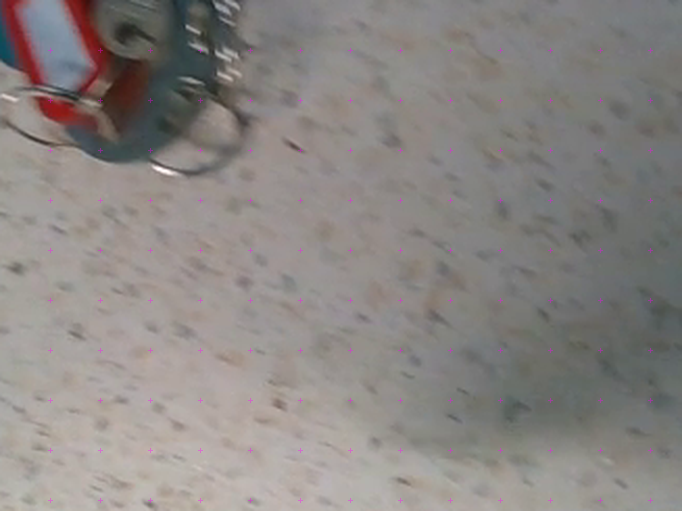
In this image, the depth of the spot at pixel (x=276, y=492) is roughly 17.2 centimetres.
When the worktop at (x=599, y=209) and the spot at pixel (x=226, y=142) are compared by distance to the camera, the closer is the worktop at (x=599, y=209).
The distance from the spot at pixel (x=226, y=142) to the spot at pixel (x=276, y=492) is 7.7 centimetres.
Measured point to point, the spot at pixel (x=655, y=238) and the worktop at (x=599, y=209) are 1.1 centimetres apart.
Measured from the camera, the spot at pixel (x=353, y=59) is 17.0 centimetres away.
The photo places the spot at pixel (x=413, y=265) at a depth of 16.4 centimetres.
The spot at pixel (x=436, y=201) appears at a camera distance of 16.4 centimetres.
